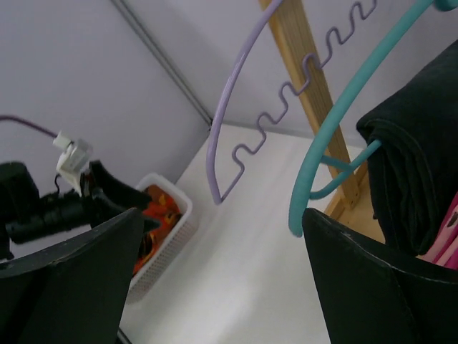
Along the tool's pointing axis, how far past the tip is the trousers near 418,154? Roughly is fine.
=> That'd be 8 cm.
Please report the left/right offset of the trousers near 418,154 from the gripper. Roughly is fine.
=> Maybe 16 cm to the right.
